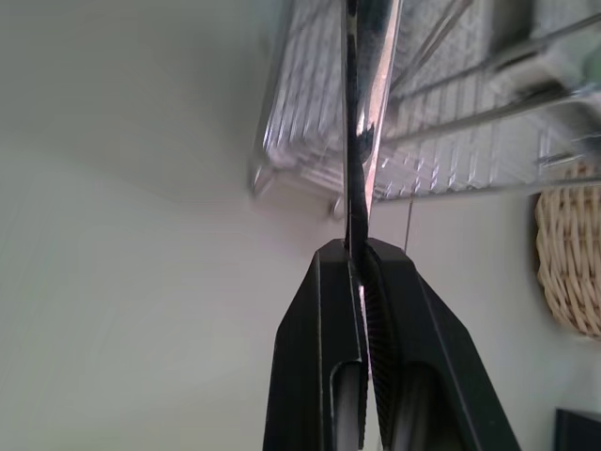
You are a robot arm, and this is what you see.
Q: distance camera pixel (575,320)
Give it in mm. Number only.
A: 360
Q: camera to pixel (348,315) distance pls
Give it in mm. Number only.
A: 65
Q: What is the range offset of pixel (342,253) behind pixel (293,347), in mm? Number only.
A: 22
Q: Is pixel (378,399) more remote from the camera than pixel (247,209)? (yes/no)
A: no
